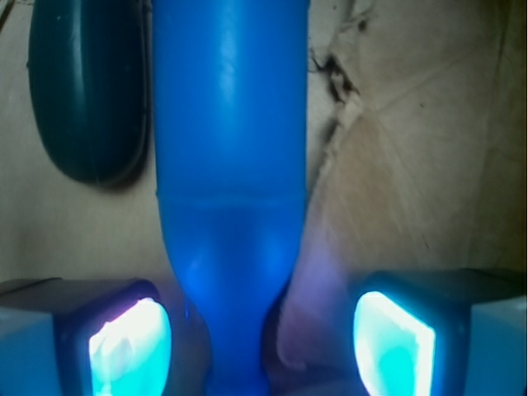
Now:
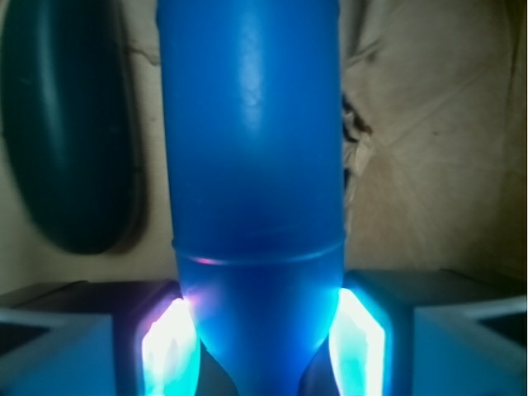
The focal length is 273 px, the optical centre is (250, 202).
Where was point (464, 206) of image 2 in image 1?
[447, 177]
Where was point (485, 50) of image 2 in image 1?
[473, 32]
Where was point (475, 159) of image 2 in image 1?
[460, 133]
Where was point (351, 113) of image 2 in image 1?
[341, 75]
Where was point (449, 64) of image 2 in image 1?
[437, 41]
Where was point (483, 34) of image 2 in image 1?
[472, 17]
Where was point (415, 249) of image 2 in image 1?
[397, 214]
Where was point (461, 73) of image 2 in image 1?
[449, 51]
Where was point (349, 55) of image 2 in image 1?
[342, 21]
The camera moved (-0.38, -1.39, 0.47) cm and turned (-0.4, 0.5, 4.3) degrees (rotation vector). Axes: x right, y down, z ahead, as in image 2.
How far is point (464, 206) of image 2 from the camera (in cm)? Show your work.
In image 1: (447, 177)
Lens distortion: too large to triangulate
Estimated depth ~ 7.6 cm
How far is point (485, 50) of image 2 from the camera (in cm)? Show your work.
In image 1: (473, 32)
Lens distortion: too large to triangulate
Estimated depth ~ 6.9 cm
